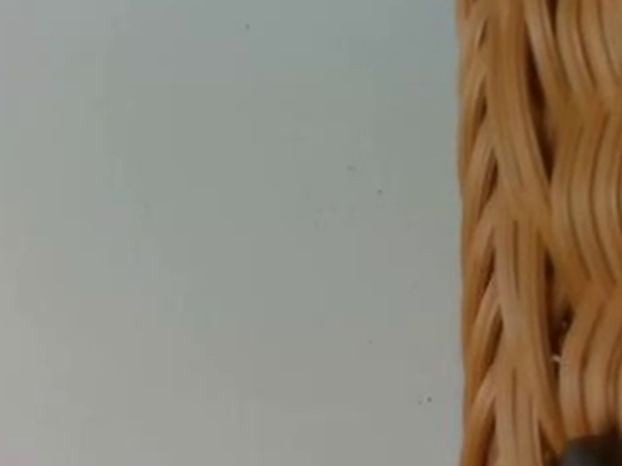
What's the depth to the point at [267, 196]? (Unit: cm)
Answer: 30.2 cm
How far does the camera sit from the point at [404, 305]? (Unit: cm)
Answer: 30.7 cm
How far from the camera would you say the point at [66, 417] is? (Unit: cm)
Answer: 28.2 cm
